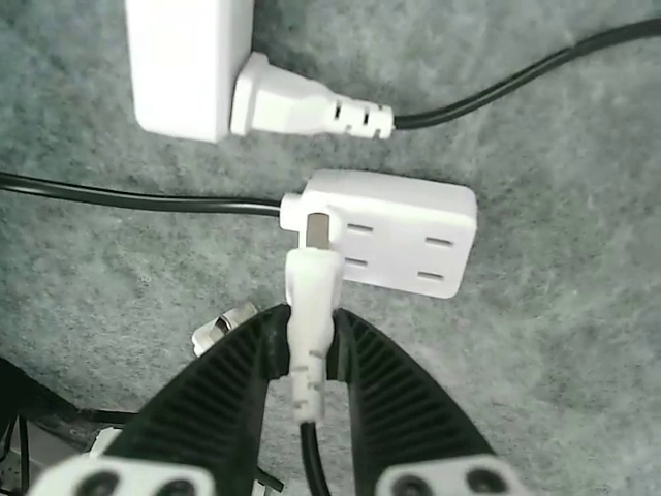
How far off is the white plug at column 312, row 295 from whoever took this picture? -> Depth: 0.119 m.
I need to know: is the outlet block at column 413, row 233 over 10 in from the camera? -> no
